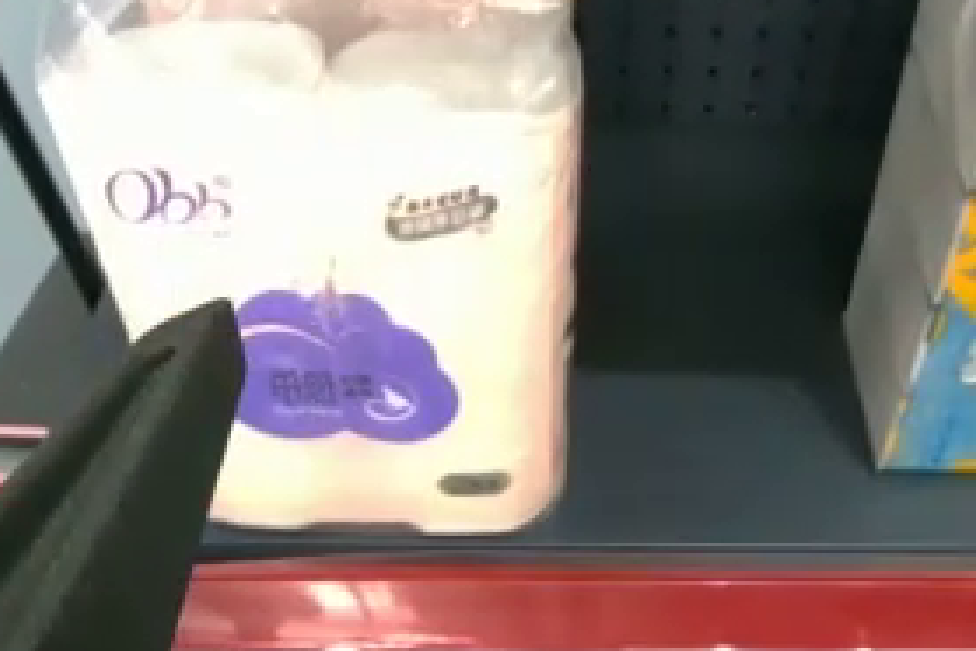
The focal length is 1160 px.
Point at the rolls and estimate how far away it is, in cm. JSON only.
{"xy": [313, 169], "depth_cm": 34.2}
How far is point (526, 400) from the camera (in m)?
0.412
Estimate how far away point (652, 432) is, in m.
0.498
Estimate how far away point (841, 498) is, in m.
0.480
